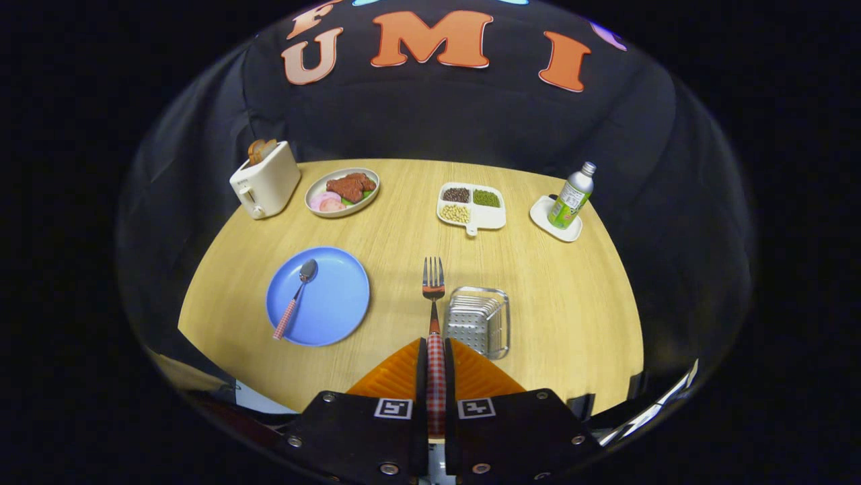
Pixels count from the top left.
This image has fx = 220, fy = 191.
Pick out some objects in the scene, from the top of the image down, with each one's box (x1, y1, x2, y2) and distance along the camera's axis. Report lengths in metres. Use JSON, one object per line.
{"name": "white toaster", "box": [229, 141, 301, 219], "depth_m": 0.400}
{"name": "green bottle", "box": [548, 162, 596, 229], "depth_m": 0.342}
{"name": "brown meat", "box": [326, 177, 363, 203], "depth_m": 0.503}
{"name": "white divided tray", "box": [437, 183, 507, 236], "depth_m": 0.460}
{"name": "white divided tray", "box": [530, 195, 583, 243], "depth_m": 0.487}
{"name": "blue plate", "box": [266, 247, 370, 346], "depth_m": 0.335}
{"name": "spoon with checkered handle", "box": [272, 259, 317, 340], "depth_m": 0.363}

